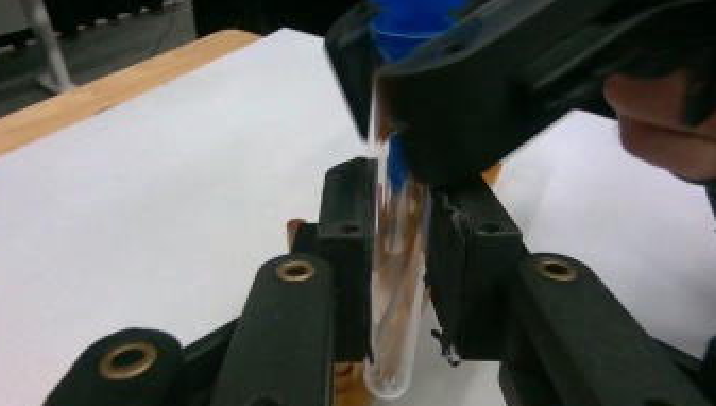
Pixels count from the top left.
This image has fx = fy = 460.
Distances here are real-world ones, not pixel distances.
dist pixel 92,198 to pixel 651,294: 38.0 centimetres
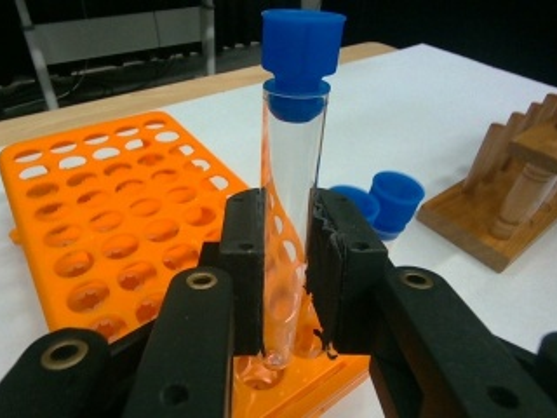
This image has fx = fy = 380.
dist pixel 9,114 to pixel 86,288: 187.6 centimetres
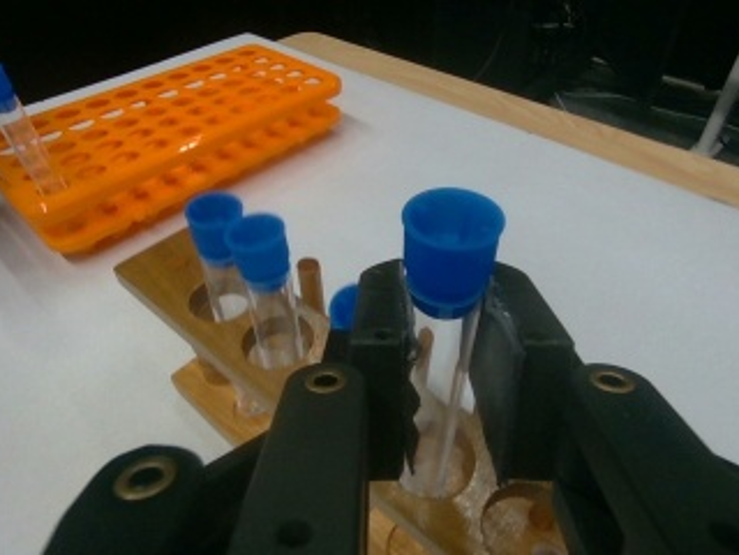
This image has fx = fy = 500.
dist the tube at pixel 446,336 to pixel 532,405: 1.7 centimetres
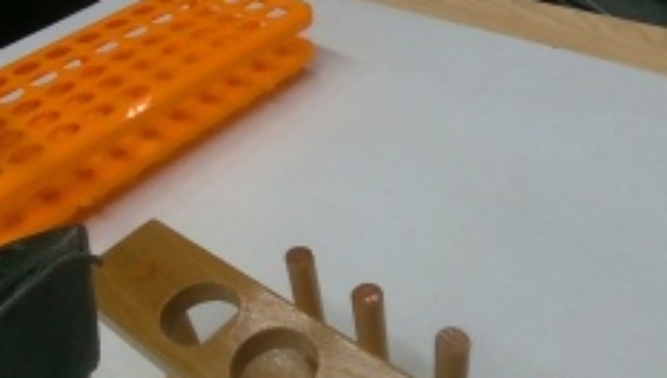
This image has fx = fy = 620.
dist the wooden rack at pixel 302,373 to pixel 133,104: 22.7 centimetres
